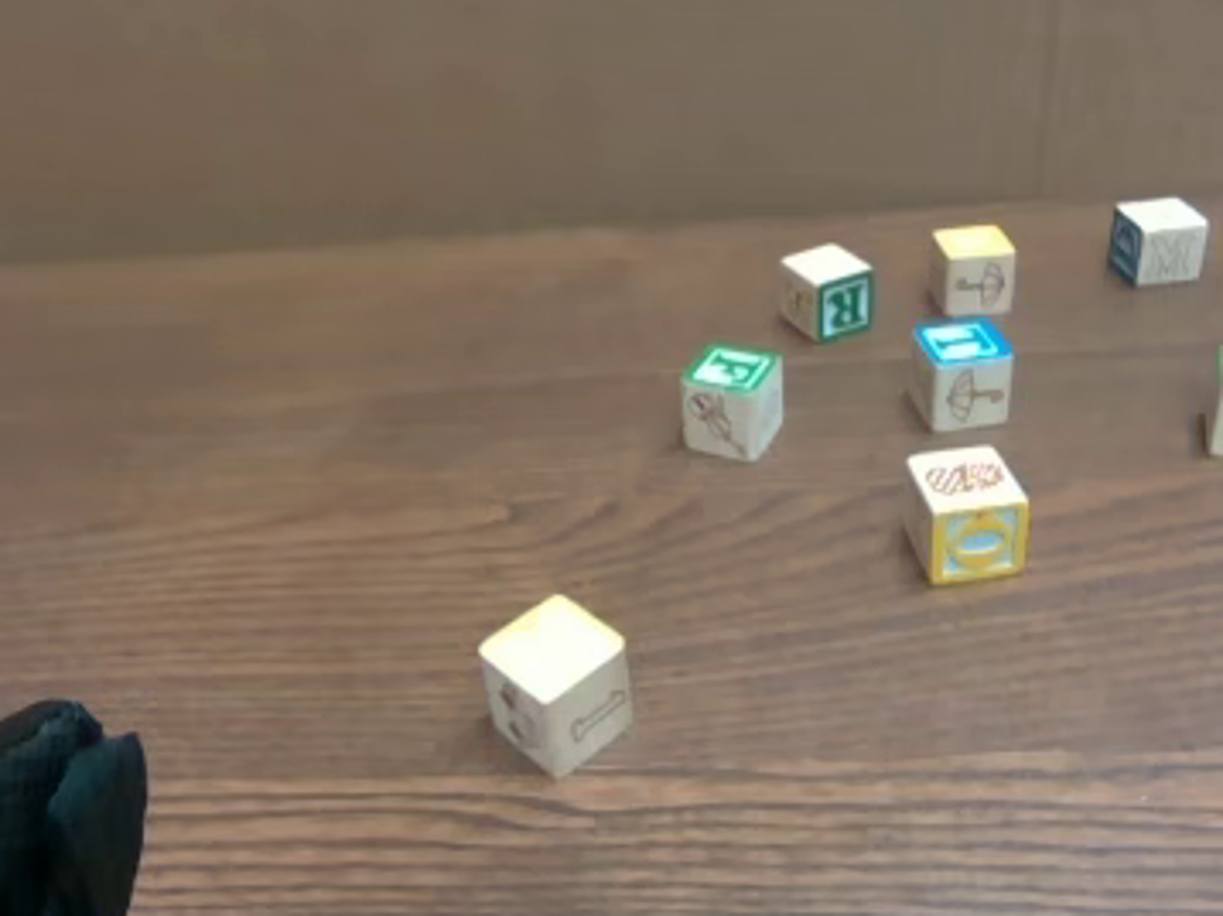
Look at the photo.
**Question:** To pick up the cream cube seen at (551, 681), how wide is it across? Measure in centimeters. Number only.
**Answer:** 4.4

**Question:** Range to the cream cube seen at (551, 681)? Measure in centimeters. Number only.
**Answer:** 29.0

